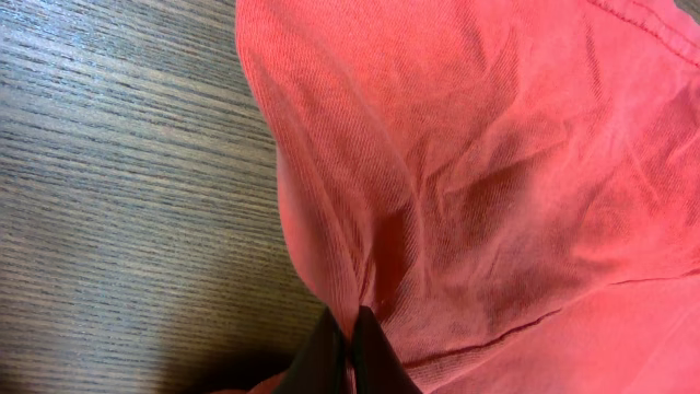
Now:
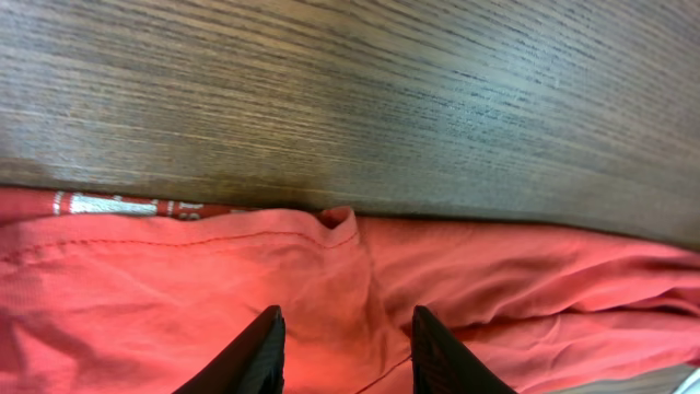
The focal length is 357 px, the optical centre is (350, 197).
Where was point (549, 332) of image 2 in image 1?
out of view
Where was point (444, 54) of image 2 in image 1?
out of view
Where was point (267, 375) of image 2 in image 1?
on the gripper
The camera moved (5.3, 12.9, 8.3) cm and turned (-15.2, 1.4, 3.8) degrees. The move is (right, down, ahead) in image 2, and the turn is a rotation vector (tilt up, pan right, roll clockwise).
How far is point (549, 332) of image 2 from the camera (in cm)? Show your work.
In image 1: out of view, so can't triangulate
Depth by eye ≈ 22.2 cm
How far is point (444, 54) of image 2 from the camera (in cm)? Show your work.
In image 1: out of view, so can't triangulate
Depth by eye ≈ 12.9 cm
